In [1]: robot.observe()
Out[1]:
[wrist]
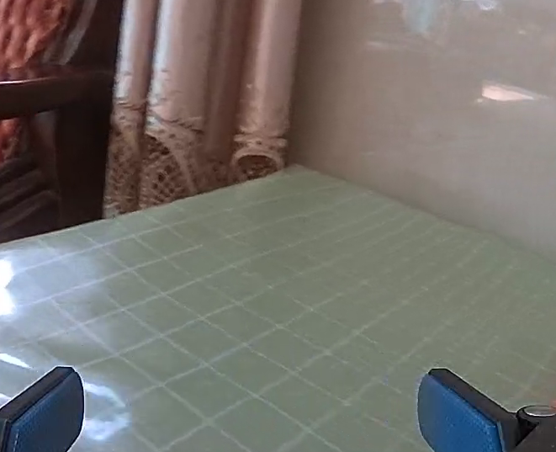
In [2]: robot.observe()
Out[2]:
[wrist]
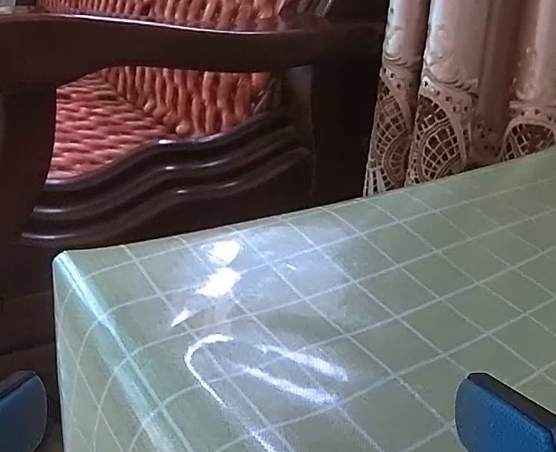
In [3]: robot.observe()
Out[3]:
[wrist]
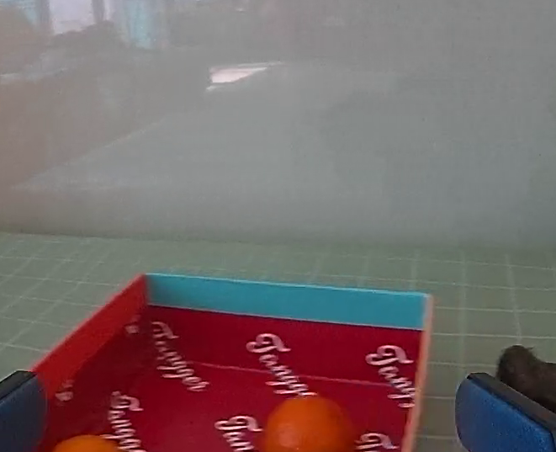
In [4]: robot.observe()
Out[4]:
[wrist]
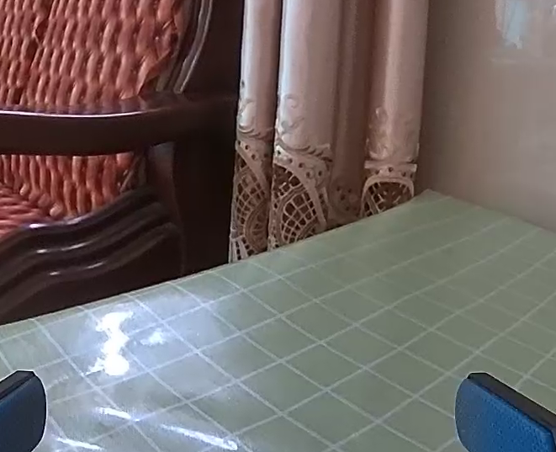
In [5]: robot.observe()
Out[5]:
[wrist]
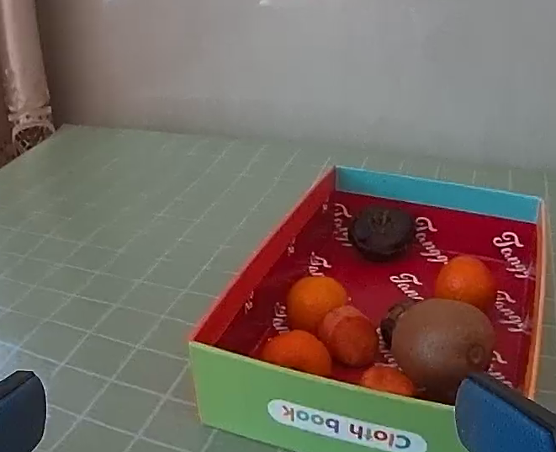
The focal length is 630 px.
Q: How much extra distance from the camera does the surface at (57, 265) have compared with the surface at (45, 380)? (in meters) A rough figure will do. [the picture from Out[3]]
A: Around 0.24 m, I think.
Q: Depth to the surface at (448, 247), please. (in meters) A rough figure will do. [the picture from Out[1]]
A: Roughly 0.55 m.
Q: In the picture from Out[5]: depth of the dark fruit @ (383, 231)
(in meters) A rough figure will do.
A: The depth is 0.45 m.
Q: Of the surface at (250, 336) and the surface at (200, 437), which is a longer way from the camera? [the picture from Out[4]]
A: The surface at (250, 336) is the more distant one.
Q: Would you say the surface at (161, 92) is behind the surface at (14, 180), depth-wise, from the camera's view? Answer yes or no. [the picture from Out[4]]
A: No.
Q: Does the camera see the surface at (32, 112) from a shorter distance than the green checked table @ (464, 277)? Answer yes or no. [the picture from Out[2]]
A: No.
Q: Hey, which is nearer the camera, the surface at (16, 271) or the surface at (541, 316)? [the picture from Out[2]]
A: That would be the surface at (541, 316).
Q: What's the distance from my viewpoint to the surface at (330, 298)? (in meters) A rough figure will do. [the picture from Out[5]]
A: Roughly 0.37 m.
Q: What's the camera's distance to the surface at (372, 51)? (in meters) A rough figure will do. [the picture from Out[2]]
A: The camera is 0.71 m from the surface at (372, 51).
